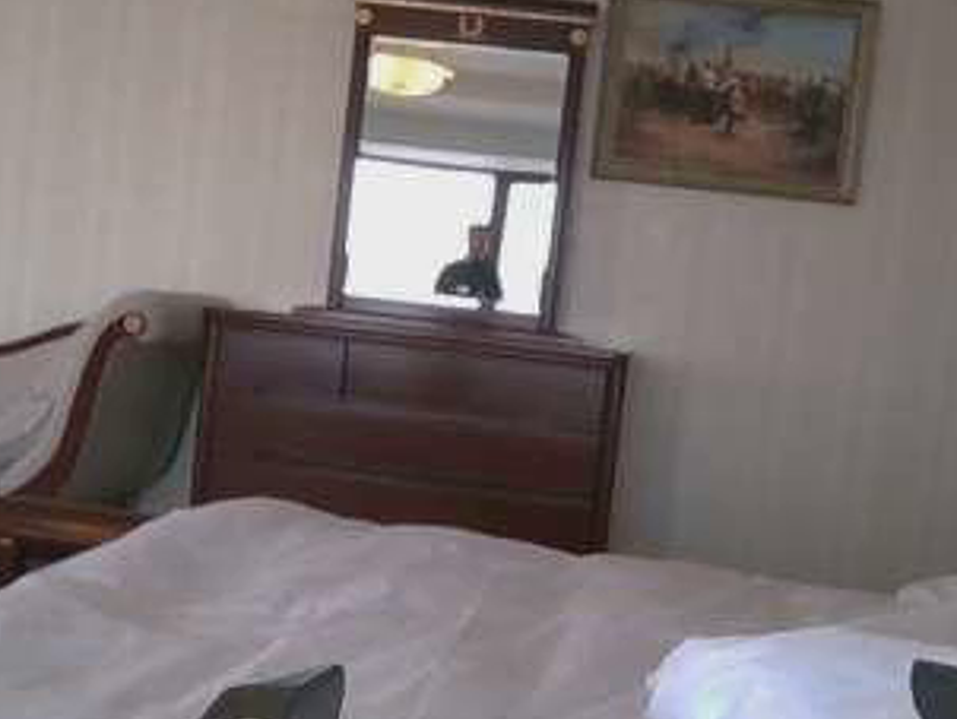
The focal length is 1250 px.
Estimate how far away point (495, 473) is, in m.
3.315
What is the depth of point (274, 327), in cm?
334.2
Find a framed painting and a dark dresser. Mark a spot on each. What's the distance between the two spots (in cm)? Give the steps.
Framed painting: at (730, 87), depth ≈ 367.6 cm
Dark dresser: at (356, 416), depth ≈ 333.3 cm
Difference in the image plane ≈ 142.1 cm
Depth difference = 367.6 − 333.3 = 34.3 cm
Distance = √(difference in the image plane² + depth difference²) = √(142.1² + 34.3²) = 146.2 cm
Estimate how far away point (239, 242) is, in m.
3.786
